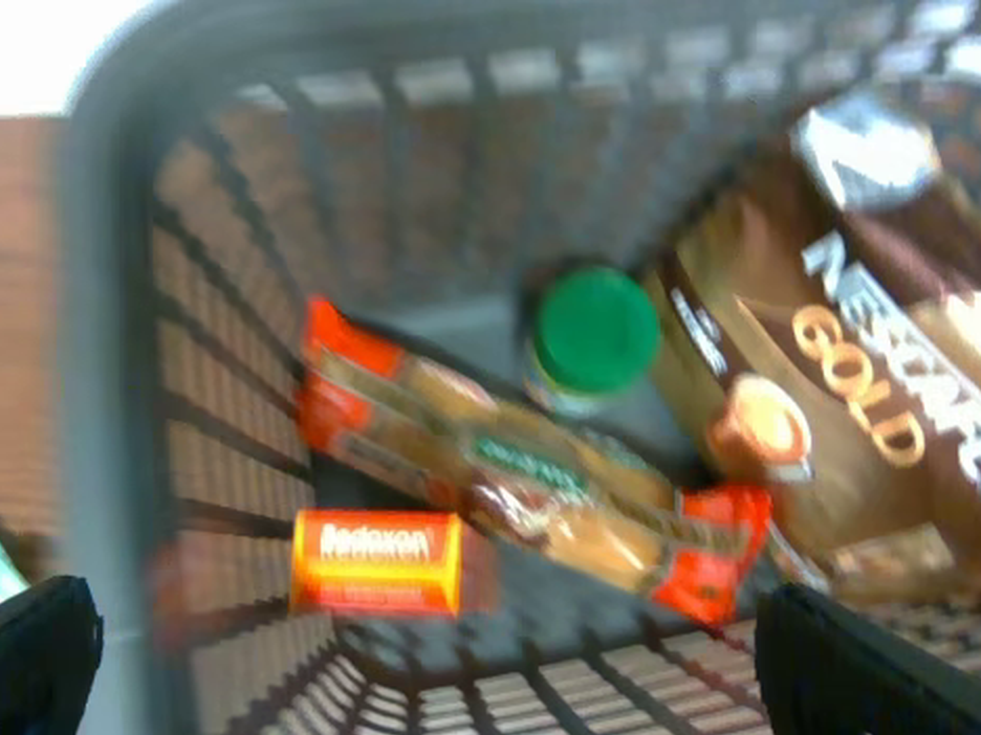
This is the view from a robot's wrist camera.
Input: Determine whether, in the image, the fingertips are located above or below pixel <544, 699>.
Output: above
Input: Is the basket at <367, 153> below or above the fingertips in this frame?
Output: above
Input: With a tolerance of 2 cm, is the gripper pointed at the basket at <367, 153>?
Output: no
